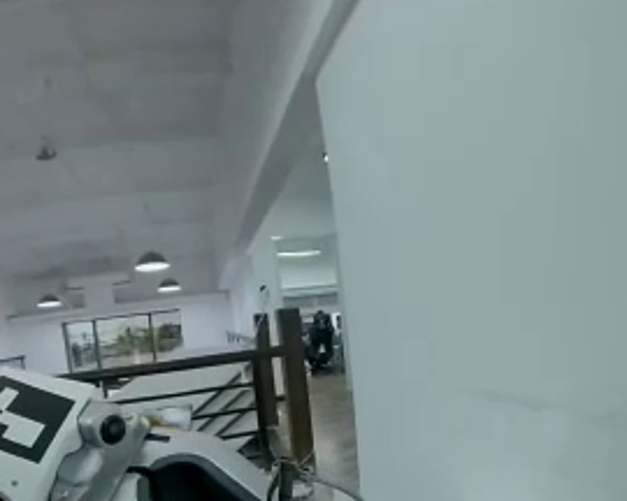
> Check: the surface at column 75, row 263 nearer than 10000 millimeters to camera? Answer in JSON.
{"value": true}
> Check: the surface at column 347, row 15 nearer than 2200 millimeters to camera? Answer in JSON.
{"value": true}
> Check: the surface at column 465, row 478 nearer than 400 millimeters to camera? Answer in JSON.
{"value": false}
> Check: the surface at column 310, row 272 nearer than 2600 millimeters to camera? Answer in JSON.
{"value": false}
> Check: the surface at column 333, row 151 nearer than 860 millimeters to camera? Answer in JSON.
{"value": false}
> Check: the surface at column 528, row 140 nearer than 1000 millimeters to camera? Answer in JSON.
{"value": true}
